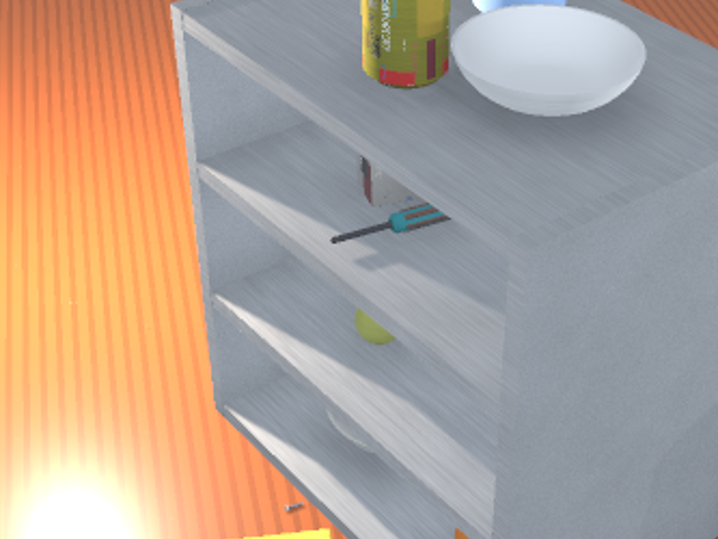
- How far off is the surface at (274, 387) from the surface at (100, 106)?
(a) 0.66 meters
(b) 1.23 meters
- (a)
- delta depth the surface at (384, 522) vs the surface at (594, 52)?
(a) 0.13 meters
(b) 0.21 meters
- (b)
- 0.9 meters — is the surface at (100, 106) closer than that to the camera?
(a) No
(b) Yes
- (a)
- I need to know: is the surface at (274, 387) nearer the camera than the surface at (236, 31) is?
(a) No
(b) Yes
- (a)
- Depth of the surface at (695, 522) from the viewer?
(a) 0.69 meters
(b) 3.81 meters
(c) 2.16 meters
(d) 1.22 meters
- (d)
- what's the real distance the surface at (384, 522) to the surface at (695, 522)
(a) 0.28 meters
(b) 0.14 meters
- (a)
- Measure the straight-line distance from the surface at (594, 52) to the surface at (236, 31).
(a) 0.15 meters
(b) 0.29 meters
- (b)
